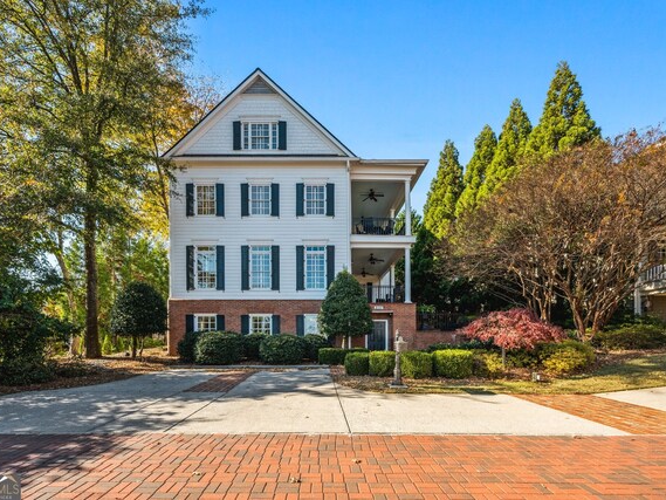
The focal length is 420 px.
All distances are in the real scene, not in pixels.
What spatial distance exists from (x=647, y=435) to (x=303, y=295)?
14.4 meters

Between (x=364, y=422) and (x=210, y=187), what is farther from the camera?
(x=210, y=187)

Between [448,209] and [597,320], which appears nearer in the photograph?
[597,320]

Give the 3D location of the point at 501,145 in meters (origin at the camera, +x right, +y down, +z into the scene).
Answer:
(11.10, -6.87, 28.08)

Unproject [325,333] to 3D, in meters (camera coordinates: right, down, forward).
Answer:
(-0.29, 3.28, 16.61)

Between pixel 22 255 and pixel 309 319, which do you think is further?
pixel 309 319

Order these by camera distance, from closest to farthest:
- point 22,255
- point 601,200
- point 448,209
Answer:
1. point 22,255
2. point 601,200
3. point 448,209

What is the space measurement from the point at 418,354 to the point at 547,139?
18008mm

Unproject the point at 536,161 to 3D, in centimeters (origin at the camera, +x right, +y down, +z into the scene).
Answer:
(928, -406, 1947)

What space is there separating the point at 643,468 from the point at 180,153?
1949cm

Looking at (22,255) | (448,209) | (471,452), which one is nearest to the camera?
(471,452)

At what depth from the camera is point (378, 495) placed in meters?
4.21

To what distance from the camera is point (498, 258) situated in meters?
18.3

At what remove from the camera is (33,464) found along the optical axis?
16.3ft

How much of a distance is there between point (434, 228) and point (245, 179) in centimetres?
1744

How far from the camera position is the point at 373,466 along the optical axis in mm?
4958

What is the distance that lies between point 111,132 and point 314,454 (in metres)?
17.0

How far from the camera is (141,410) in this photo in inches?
309

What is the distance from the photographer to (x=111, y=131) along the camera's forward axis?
57.1 feet

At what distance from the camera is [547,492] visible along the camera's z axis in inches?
172

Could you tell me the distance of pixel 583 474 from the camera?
15.8 feet

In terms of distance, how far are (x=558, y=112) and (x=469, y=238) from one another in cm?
1135

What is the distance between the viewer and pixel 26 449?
5562mm
